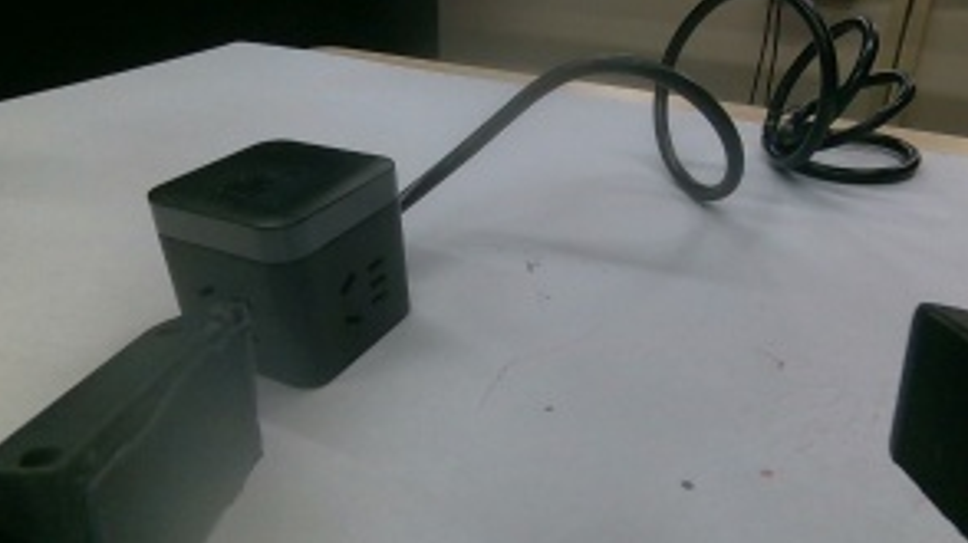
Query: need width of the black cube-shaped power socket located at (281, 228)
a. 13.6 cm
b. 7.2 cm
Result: b. 7.2 cm
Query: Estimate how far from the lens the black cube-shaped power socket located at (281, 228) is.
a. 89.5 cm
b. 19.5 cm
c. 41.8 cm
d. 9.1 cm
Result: b. 19.5 cm
